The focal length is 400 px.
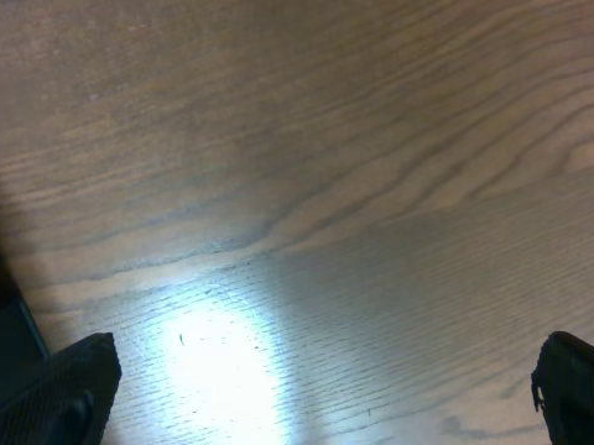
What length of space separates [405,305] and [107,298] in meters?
0.217

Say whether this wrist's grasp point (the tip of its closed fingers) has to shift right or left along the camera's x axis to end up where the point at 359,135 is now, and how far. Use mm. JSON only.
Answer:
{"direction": "right", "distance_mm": 40}

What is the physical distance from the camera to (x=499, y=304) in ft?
1.024

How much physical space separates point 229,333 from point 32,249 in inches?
5.69

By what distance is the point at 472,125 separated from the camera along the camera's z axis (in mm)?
276

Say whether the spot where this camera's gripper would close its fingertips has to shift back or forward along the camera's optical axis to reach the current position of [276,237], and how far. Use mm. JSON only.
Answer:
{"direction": "forward", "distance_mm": 189}

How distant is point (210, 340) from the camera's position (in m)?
0.298

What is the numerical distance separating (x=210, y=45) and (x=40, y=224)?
0.531 ft

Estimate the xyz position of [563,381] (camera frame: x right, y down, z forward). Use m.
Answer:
(0.055, 0.033, 0.081)

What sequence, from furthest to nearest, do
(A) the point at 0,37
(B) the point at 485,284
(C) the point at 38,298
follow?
(B) the point at 485,284 → (C) the point at 38,298 → (A) the point at 0,37

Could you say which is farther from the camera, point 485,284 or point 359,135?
point 485,284

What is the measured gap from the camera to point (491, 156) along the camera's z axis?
283 millimetres

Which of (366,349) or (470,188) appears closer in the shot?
(470,188)

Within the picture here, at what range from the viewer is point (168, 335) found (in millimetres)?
294

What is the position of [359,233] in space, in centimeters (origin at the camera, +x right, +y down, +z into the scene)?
(4.5, 0.8, 28.8)

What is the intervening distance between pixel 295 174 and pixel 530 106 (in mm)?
173

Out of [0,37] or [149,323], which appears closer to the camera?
[0,37]

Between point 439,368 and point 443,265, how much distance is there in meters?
0.089

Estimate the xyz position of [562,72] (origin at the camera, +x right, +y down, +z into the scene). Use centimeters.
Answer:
(18.5, -10.5, 27.3)

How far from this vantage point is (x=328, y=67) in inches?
10.20

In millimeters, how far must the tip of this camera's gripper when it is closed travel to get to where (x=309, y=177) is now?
192

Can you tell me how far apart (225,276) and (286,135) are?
0.107 metres

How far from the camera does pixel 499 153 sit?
28.3cm

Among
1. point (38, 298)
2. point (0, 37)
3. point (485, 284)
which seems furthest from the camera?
point (485, 284)

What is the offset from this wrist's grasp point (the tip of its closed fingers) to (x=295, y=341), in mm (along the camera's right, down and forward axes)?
(-3, 56, 209)

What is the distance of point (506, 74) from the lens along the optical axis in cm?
27.0

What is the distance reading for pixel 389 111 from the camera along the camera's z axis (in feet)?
0.884
